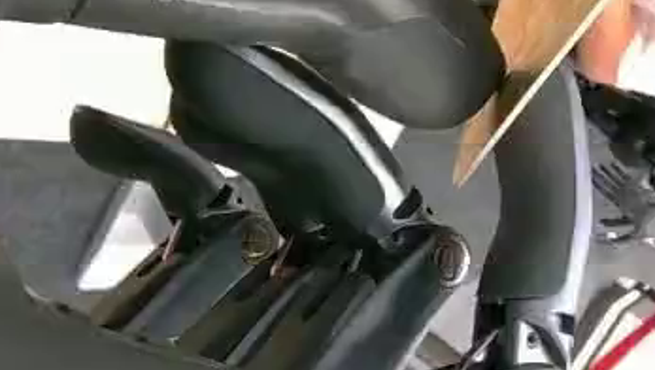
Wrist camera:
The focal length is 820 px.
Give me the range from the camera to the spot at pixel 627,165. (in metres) 2.07
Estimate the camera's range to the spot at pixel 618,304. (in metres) 6.25
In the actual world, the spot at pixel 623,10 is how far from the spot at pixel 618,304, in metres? 5.76
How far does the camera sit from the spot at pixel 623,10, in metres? 0.97
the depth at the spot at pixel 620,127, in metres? 2.09
